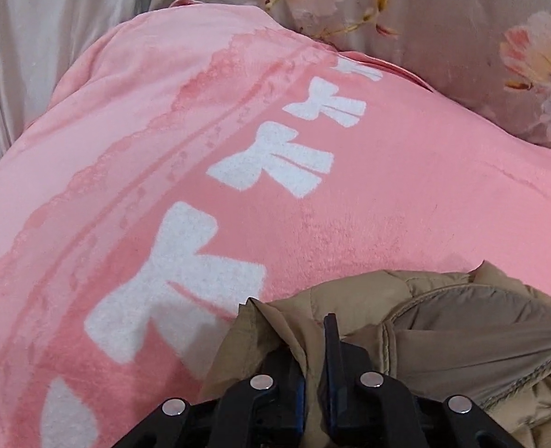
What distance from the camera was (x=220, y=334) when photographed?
154 mm

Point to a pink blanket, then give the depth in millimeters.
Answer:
(360,182), 257 millimeters

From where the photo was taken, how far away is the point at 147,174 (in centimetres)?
24.5

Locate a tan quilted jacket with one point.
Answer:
(523, 368)

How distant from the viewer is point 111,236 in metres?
0.196

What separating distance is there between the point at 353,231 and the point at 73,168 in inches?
11.36

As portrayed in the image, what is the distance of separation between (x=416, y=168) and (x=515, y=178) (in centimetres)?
18.5

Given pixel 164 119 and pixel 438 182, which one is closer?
pixel 438 182

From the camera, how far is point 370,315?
0.144 metres

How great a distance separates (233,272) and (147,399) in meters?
0.097

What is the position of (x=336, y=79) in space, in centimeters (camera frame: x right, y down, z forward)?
(8.6, -22.4, 39.6)

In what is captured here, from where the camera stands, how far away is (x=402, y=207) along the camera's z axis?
24.0cm

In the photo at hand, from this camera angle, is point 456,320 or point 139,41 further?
point 139,41

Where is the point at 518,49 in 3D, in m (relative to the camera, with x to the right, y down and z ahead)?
(0.393, -0.319, 0.287)

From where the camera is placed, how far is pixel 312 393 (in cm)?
7.6

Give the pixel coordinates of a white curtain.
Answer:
(25,64)

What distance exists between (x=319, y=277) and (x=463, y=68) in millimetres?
492

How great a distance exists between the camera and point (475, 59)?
358 mm

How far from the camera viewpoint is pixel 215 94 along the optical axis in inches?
13.37

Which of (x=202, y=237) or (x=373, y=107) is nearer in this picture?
(x=202, y=237)
